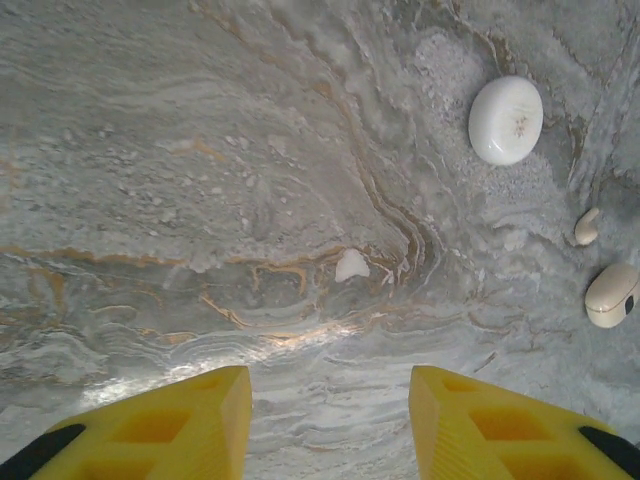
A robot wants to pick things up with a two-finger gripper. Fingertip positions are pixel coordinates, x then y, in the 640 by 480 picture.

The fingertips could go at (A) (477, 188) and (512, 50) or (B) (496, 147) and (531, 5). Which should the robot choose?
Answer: A

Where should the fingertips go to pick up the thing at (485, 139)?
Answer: [[492, 181], [501, 56]]

